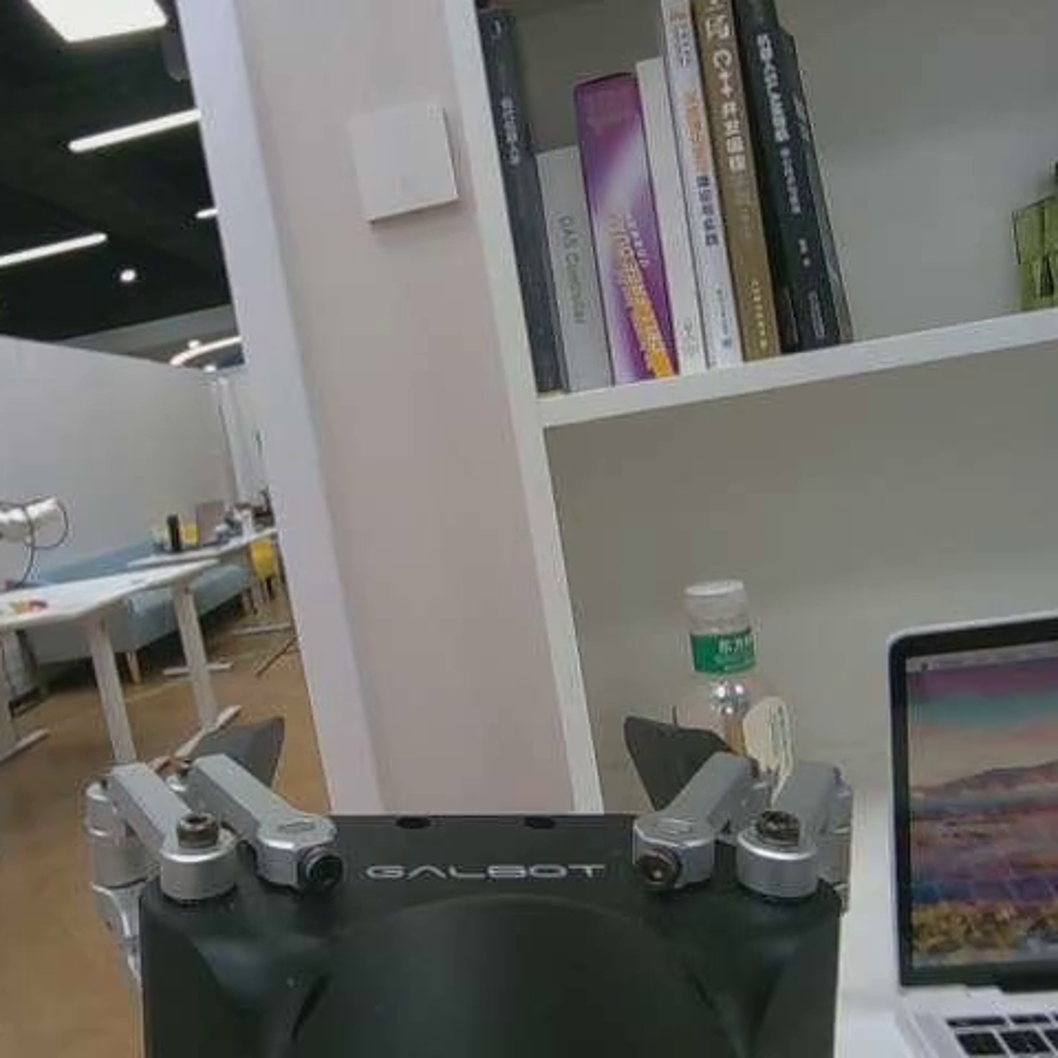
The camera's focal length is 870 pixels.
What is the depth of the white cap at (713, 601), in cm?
55.1
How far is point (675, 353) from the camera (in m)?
0.595
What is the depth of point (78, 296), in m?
6.546
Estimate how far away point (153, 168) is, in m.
6.678
